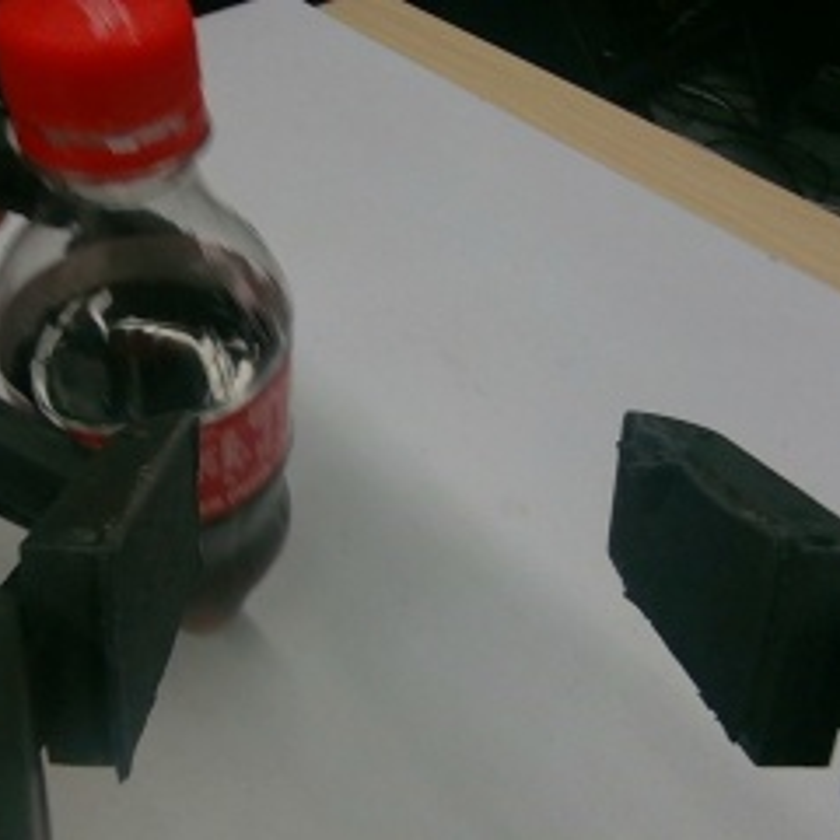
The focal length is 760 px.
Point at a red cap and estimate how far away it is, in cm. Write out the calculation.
Position in the image: (96, 57)
Edge pixels: (1, 89), (201, 89)
Apparent size = 201 − 1 = 200 px
Real size ≈ 3.0 cm
Distance from the camera = focal length × real size / apparent size = 760 × 3.0 / 200 = 11.4 cm
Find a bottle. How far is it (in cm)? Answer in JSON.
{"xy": [141, 309], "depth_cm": 14.5}
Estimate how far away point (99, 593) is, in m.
0.065
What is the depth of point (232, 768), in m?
0.225
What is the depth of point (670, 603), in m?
0.083
